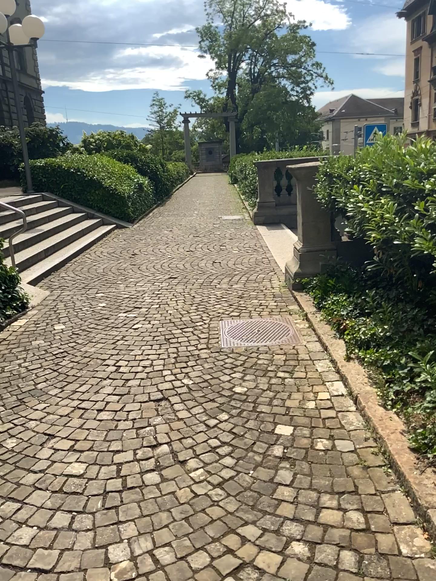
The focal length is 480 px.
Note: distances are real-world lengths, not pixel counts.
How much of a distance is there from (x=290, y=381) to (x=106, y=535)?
67.4 inches

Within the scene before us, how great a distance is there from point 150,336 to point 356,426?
2.25 meters

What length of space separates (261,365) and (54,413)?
1504mm

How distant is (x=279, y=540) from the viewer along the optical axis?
6.47 ft

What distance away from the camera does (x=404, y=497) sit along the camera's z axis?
7.00 feet

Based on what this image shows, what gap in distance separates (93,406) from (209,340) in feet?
4.47

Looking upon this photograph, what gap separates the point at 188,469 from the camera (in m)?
2.44

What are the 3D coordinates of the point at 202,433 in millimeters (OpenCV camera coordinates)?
(-86, 861, 2781)

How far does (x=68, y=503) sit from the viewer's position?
2.23 m

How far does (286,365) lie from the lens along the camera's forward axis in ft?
11.9

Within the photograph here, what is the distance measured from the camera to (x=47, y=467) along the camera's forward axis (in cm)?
251

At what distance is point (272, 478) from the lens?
2348 millimetres

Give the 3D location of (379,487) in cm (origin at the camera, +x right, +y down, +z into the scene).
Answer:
(75, 94, 222)

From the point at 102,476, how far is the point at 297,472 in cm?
97

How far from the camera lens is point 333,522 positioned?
205 centimetres

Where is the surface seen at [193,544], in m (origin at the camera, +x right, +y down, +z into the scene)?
(-0.10, 1.06, 1.97)

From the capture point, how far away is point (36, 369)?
376 centimetres
